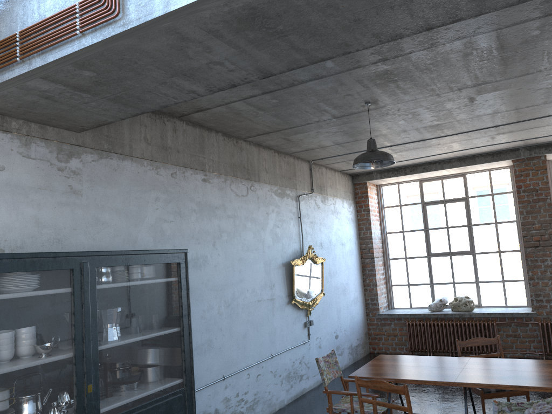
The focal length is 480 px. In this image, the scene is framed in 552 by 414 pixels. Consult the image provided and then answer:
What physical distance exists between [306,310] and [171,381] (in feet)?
13.1

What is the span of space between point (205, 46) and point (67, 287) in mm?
1994

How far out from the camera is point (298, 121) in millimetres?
6231

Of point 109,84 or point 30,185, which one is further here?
point 30,185

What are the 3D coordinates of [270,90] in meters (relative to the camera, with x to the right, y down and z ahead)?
(-0.05, -1.22, 5.02)

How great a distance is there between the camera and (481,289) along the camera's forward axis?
32.9 ft

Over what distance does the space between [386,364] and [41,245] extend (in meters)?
3.70

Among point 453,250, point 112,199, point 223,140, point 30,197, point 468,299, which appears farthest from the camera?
point 453,250

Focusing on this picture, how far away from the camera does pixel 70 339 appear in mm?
3462

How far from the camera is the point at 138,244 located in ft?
16.1

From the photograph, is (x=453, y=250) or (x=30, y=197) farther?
(x=453, y=250)

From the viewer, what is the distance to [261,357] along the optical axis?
6623 millimetres

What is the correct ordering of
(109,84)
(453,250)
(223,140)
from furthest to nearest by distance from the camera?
(453,250) > (223,140) > (109,84)

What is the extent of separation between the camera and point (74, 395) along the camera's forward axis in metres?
3.43

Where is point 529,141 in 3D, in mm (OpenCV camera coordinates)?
(4511, -1167, 8520)

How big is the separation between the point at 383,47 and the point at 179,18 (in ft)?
7.33

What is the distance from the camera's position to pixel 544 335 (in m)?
8.73

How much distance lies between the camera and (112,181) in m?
4.70

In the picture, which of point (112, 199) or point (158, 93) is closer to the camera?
point (158, 93)

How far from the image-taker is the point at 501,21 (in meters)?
3.85

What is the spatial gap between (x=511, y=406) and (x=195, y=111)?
4.20m

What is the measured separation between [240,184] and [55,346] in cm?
374

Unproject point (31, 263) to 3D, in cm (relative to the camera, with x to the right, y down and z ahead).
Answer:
(-166, 39, 324)
